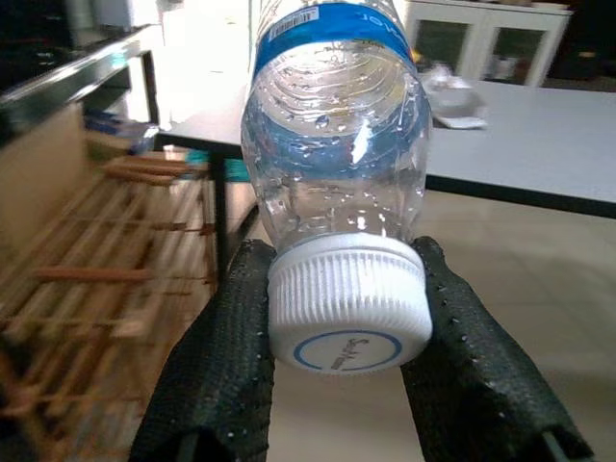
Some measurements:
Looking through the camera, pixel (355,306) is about 2.4 in away.
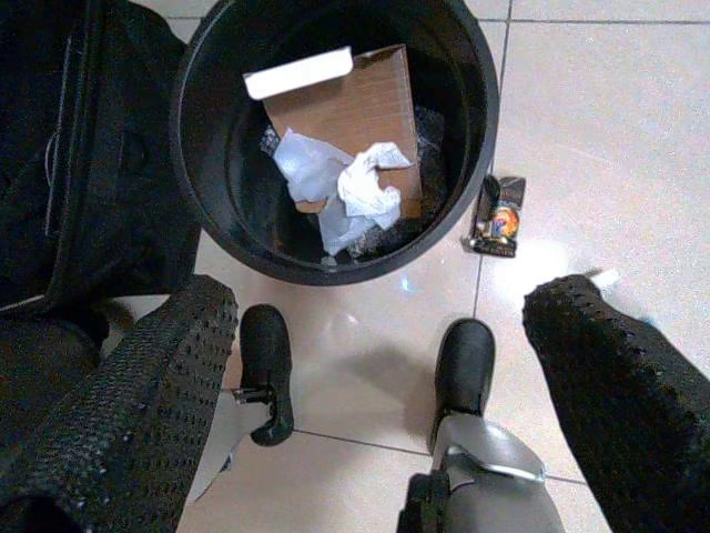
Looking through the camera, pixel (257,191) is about 17.4 in away.
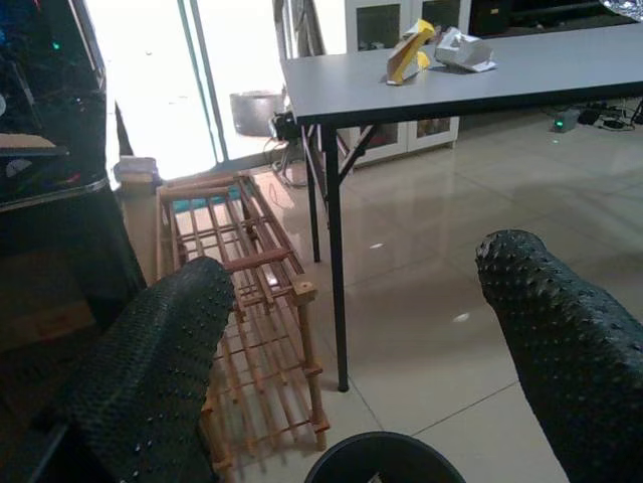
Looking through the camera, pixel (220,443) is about 28.1 in away.
